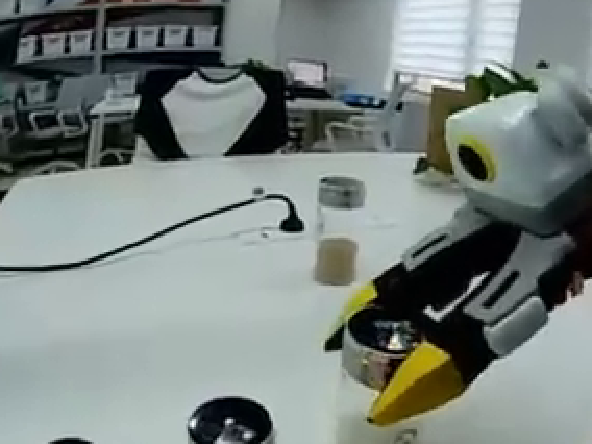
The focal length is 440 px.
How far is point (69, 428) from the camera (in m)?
0.267
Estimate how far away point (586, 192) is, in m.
0.204
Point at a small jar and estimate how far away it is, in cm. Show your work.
Pixel: (340, 201)
Edges: (336, 285), (342, 178)
Span in the image = √((342 − 336)² + (285 − 178)²) = 107 px
Real span ≈ 12.7 cm
Distance from the camera = focal length × real span ÷ span in the image = 440 × 12.7 ÷ 107 = 52.2 cm
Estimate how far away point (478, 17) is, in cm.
294.4
